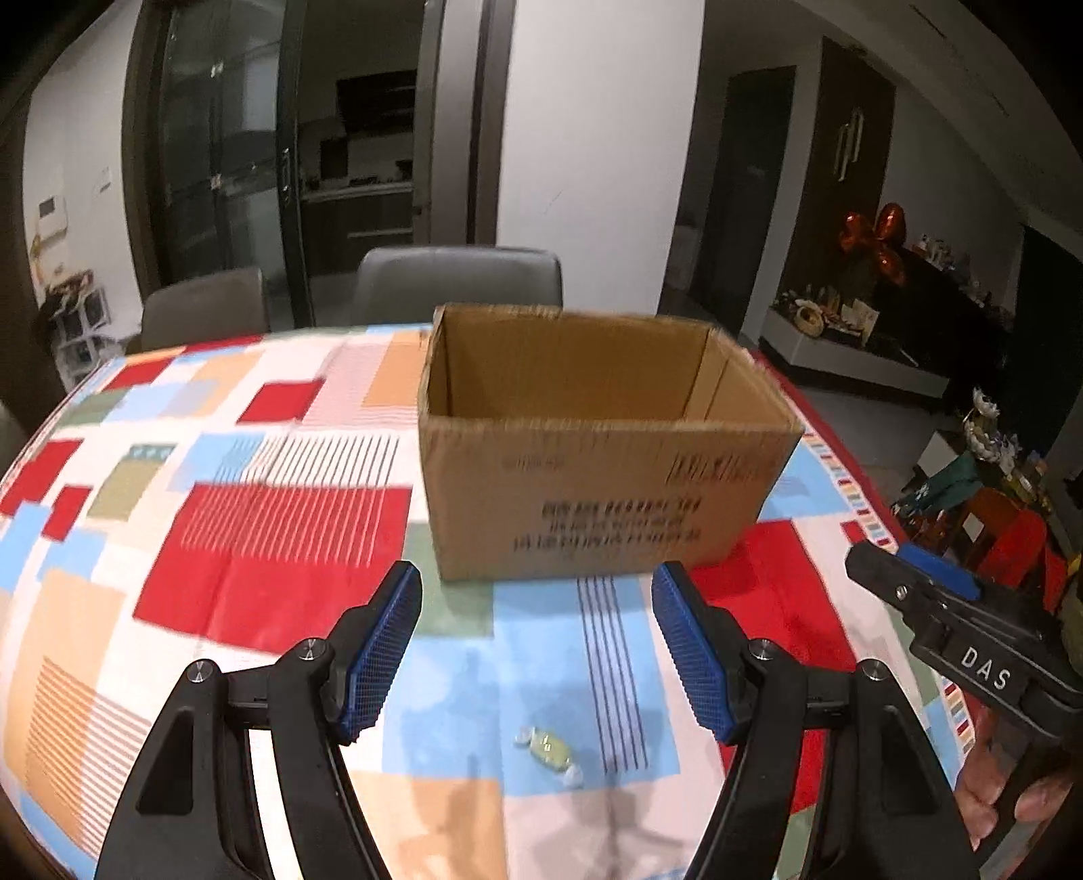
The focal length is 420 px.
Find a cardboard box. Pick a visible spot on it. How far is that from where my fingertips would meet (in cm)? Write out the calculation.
Where the fingertips would meet: at (535, 568), depth: about 13.1 cm
Cardboard box: at (584, 444), depth: about 20.8 cm
Forward = object depth - fingertip depth = 20.8 - 13.1 = 7.7 cm
Right of the fingertips: about 2.4 cm
Down from the fingertips: about -4.3 cm
Straight-line distance = sqrt(forward^2 + right^2 + down^2) = sqrt(7.7^2 + 2.4^2 + (-4.3)^2) = 9.1 cm
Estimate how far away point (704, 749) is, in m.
0.207
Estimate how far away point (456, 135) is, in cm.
106.4
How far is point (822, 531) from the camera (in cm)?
35.8
